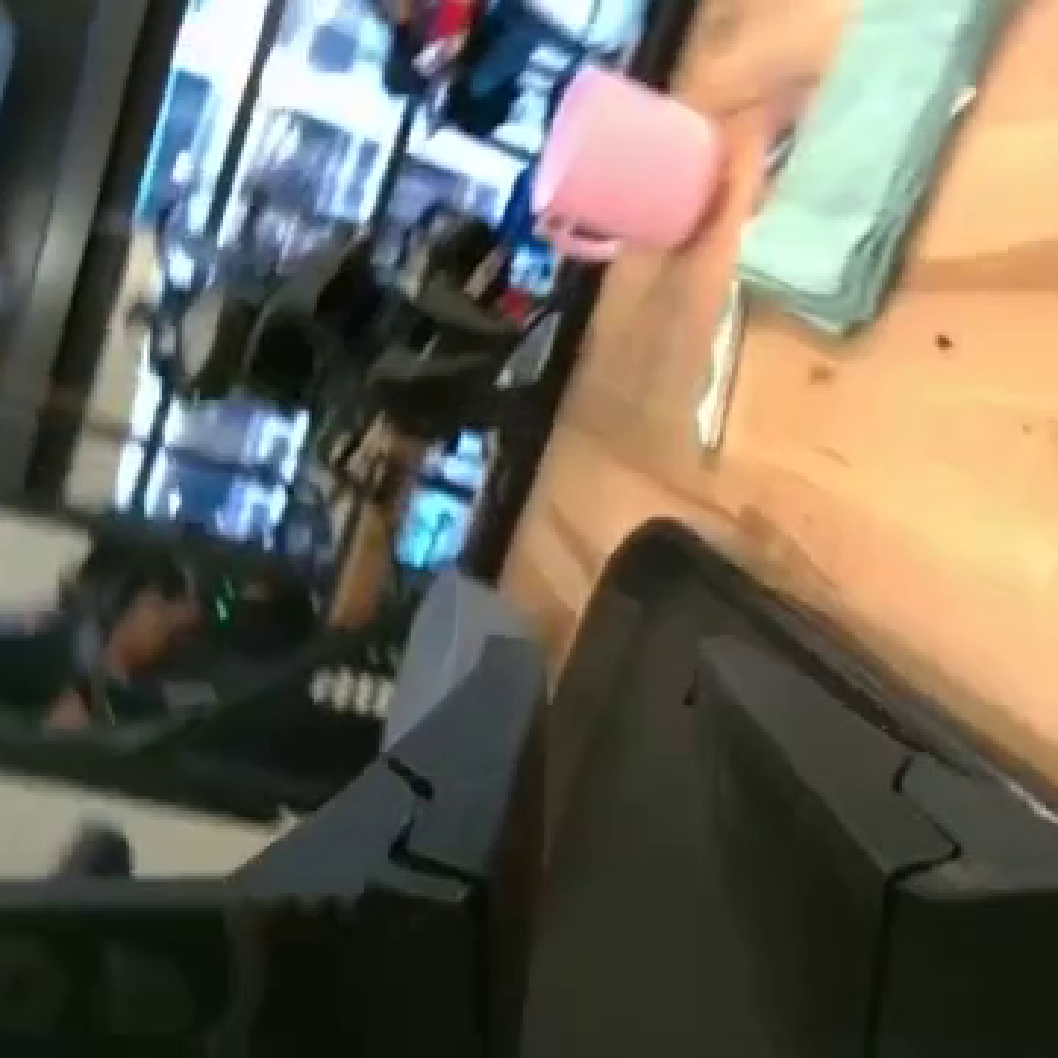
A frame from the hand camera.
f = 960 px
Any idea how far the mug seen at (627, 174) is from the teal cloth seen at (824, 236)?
I get 7.4 inches.
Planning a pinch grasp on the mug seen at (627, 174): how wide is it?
3.9 inches wide.
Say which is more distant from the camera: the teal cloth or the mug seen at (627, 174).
The mug, I'd say.
